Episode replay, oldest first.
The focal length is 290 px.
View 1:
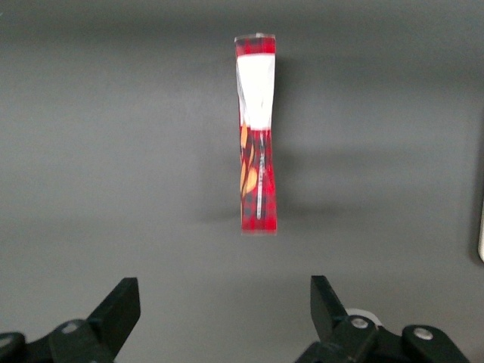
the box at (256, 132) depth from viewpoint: 0.319 metres.
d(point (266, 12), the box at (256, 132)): 0.172 metres.
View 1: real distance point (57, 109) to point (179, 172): 0.189 metres.
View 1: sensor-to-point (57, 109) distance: 0.405 metres.
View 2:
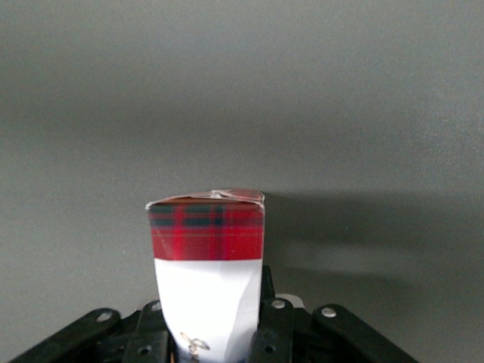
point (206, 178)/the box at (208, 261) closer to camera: The box at (208, 261).
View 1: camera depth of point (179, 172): 0.420 metres.
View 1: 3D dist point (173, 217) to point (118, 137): 0.138 metres.
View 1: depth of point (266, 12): 0.371 metres.
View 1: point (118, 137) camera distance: 0.411 metres.
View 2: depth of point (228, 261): 0.091 metres.
